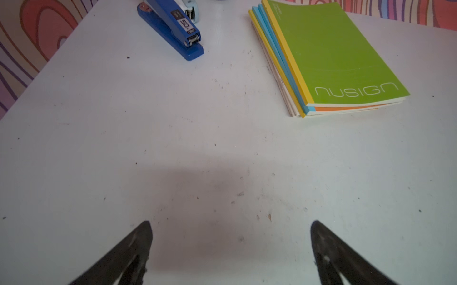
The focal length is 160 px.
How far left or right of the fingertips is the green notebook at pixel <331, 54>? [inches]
5.9in to the right
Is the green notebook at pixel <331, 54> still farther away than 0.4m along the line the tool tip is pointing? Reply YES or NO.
NO
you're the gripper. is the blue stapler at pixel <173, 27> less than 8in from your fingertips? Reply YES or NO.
NO
